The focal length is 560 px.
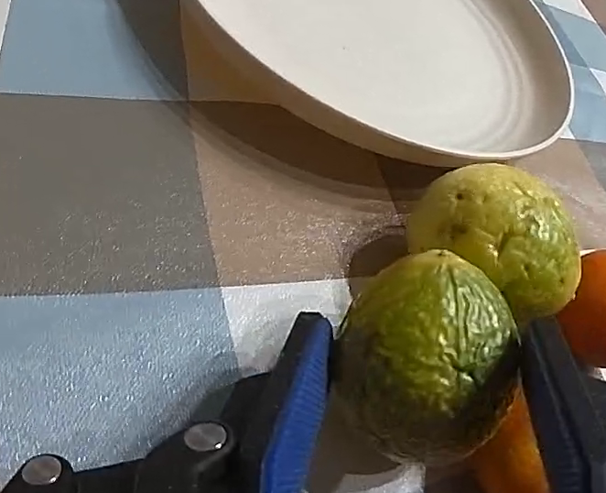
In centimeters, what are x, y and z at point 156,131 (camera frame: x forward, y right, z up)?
(18.6, -5.1, 3.8)

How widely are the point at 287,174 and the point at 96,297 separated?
82 millimetres

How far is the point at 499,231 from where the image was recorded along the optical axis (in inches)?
6.12

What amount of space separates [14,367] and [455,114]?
212mm

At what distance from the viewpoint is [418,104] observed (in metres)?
0.244

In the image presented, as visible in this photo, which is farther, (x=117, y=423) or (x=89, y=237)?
(x=89, y=237)

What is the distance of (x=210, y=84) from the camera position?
20.5 centimetres

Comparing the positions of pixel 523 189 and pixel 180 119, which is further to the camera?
pixel 180 119

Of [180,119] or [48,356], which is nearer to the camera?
[48,356]

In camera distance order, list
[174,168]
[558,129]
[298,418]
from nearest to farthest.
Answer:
[298,418] < [174,168] < [558,129]

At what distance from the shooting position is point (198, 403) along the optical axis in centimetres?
14.8

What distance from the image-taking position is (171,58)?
0.668 feet

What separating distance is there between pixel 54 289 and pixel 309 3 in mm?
177

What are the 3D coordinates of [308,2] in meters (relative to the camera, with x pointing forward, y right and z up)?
(0.248, -0.001, 0.114)

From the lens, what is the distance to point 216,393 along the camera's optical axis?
0.152 m

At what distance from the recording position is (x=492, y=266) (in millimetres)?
155

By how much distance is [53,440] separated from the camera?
0.128 metres

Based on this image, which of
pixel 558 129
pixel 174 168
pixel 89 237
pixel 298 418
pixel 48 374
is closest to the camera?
pixel 298 418

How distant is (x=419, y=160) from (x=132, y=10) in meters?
0.131

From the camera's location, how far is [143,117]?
0.186 m

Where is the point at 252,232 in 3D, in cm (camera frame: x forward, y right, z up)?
(18.2, -1.6, 0.4)

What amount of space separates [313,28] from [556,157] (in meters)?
0.144

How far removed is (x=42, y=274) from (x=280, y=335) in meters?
0.072
